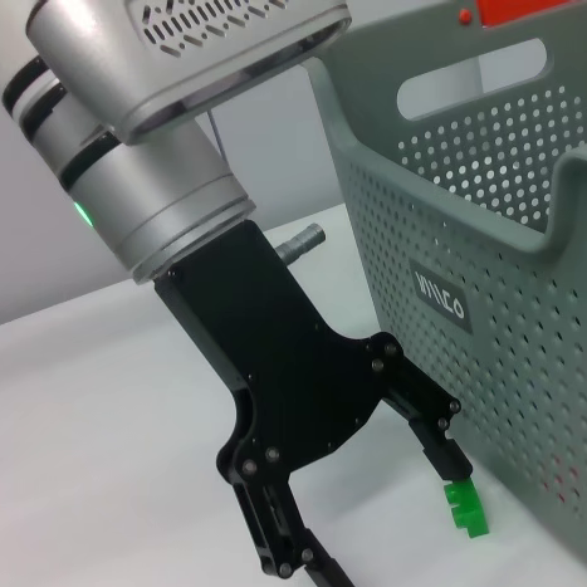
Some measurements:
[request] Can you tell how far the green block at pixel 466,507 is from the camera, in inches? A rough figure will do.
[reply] Approximately 14in.
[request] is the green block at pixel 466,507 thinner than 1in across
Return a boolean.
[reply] True
